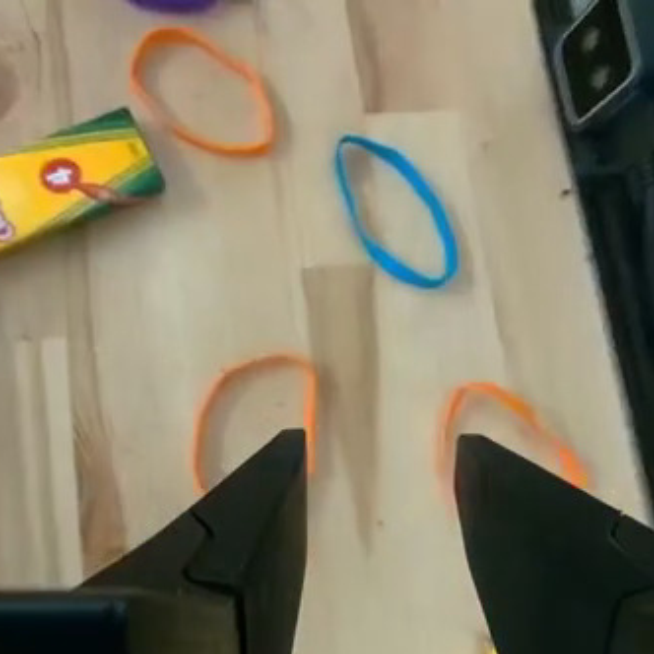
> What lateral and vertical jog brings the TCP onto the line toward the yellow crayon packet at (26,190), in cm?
left 12.4 centimeters, then up 3.4 centimeters
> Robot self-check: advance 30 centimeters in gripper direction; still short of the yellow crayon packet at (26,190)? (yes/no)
no
